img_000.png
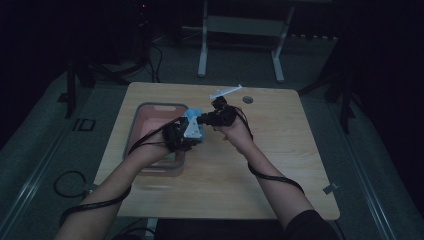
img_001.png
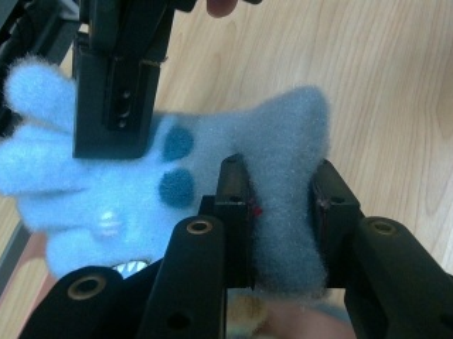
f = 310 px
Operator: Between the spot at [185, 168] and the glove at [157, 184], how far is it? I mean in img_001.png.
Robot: 12 mm
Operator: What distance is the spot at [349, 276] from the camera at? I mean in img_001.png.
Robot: 72 mm
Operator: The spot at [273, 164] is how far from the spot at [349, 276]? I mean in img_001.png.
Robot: 34 mm
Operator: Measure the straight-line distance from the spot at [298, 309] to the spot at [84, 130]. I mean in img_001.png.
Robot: 184 mm
